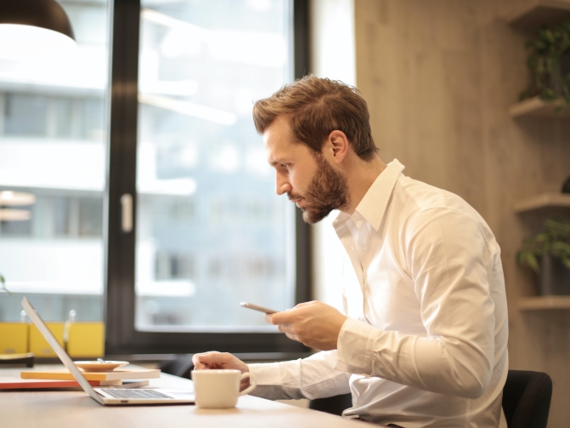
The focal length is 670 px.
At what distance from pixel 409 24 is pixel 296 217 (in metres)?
1.02

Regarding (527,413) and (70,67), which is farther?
(70,67)

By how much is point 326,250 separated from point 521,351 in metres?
0.96

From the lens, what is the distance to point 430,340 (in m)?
1.30

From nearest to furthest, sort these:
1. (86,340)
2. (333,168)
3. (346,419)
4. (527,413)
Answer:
(346,419) < (527,413) < (333,168) < (86,340)

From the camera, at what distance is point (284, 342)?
3.14 metres

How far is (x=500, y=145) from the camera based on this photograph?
3.06 m

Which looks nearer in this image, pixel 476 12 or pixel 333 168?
pixel 333 168

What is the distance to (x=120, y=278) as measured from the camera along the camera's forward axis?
2957mm

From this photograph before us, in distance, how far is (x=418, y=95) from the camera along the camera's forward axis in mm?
2977

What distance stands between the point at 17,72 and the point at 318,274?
1.62 metres

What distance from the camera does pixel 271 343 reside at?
3122 millimetres

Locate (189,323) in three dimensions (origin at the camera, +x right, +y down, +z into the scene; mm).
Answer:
(-432, 497, 3053)

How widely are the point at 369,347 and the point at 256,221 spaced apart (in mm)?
1939

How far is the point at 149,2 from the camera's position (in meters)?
3.17

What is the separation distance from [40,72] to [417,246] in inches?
87.2

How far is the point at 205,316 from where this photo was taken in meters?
3.08

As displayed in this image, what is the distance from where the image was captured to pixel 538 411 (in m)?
1.32

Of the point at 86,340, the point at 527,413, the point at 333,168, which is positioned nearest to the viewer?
the point at 527,413

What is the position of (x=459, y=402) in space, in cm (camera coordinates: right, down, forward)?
(38, 41, 146)

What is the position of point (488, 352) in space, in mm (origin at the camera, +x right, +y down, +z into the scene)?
(399, 271, 1308)

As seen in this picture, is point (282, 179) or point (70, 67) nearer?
point (282, 179)

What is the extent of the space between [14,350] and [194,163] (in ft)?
3.67
